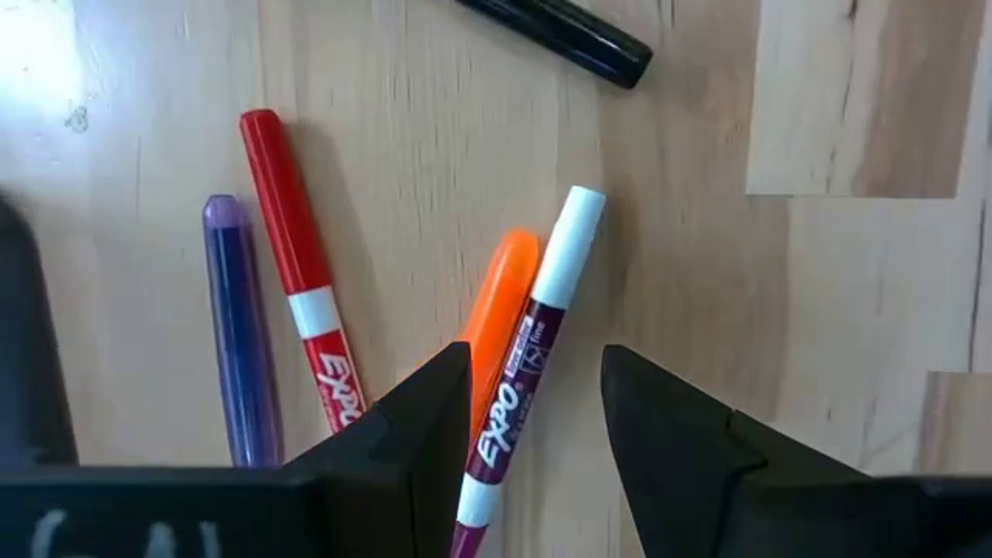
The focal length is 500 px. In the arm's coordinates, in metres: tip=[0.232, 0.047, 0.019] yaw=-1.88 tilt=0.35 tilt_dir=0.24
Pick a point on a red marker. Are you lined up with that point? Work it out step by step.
Red marker: at (304, 272)
Spot straight below the gripper: (551, 361)
Offset right in the image ≈ -0.062 m
Offset up in the image ≈ 0.021 m
Image right, in the arm's axes = (cos(yaw), sin(yaw)) = (cos(-1.88), sin(-1.88)) = (-0.304, -0.953)
Image up, in the arm's axes = (-sin(yaw), cos(yaw)) = (0.953, -0.304)
Move = offset right × image right + offset up × image up = -0.062 × (-0.304, -0.953) + 0.021 × (0.953, -0.304) = (0.039, 0.053) m
Target = tip + move = (0.232, 0.047) + (0.039, 0.053) = (0.271, 0.100) m
Distance to move = √(0.039² + 0.053²) = 0.066 m
Lined up (within 0.02 m)? 0.066 ≥ 0.02, so no
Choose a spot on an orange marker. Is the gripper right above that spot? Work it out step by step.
Orange marker: at (490, 327)
Spot straight below the gripper: (551, 361)
Offset right in the image ≈ -0.015 m
Offset up in the image ≈ 0.007 m
Image right, in the arm's axes = (cos(yaw), sin(yaw)) = (cos(-1.88), sin(-1.88)) = (-0.304, -0.953)
Image up, in the arm's axes = (-sin(yaw), cos(yaw)) = (0.953, -0.304)
Move = offset right × image right + offset up × image up = -0.015 × (-0.304, -0.953) + 0.007 × (0.953, -0.304) = (0.011, 0.012) m
Target = tip + move = (0.232, 0.047) + (0.011, 0.012) = (0.243, 0.059) m
Distance to move = √(0.011² + 0.012²) = 0.016 m
Lined up (within 0.02 m)? 0.016 < 0.02, so yes
